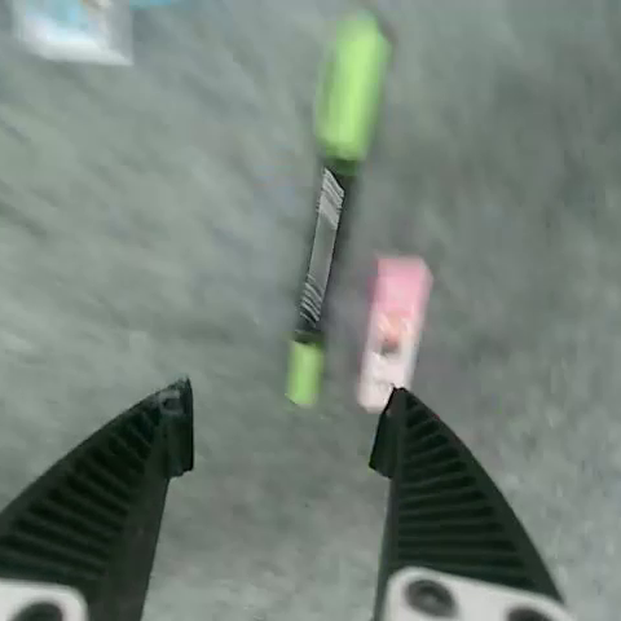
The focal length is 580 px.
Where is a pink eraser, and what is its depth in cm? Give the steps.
Position in the image: (391, 329)
Edge pixels: (367, 330), (419, 338)
Apparent size = √((419 - 367)² + (338 - 330)²) = 53 px
Physical size ≈ 1.9 cm
Depth = focal length × physical size / apparent size = 580 × 1.9 / 53 = 20.8 cm
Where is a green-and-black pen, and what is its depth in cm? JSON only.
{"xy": [321, 246], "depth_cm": 21.9}
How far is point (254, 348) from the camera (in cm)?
23.1
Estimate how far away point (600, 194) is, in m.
0.217
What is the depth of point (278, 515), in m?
0.259
